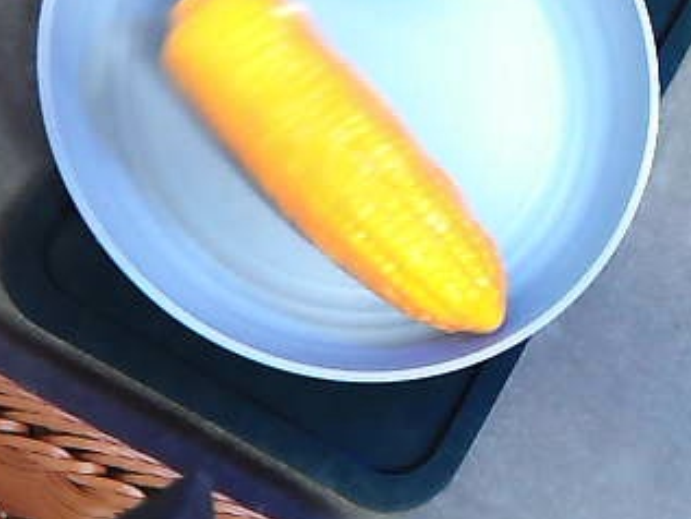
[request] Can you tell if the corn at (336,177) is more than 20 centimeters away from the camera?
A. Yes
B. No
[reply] A. Yes
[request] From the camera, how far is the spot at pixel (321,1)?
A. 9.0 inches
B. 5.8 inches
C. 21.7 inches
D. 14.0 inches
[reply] D. 14.0 inches
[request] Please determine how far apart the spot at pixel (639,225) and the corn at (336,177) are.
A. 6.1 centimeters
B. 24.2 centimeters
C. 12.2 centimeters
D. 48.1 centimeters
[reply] C. 12.2 centimeters
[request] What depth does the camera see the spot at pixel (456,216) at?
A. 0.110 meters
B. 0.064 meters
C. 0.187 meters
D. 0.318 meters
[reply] D. 0.318 meters
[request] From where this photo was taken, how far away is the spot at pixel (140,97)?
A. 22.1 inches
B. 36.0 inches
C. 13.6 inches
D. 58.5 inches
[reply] C. 13.6 inches
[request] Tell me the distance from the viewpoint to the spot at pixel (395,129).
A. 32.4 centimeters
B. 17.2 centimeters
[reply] A. 32.4 centimeters
